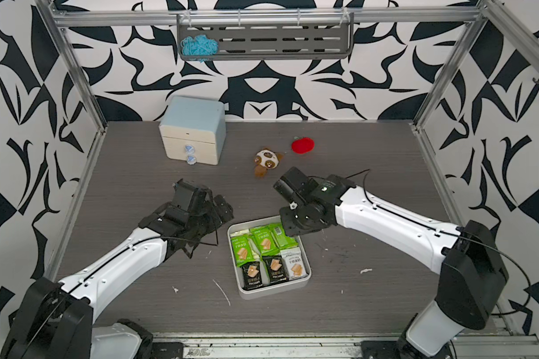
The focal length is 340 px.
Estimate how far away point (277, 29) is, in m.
0.950
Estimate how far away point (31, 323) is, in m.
0.423
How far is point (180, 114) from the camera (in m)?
1.023
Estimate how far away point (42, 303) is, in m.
0.445
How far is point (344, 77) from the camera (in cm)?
113.1
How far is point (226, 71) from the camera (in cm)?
110.9
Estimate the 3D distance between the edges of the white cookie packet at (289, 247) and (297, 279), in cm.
8.2
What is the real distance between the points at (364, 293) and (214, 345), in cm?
39.5
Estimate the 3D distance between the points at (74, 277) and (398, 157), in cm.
102.8
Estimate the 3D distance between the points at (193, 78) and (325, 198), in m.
0.688
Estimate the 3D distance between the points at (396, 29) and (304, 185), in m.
0.642
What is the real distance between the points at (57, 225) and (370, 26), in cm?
110.8
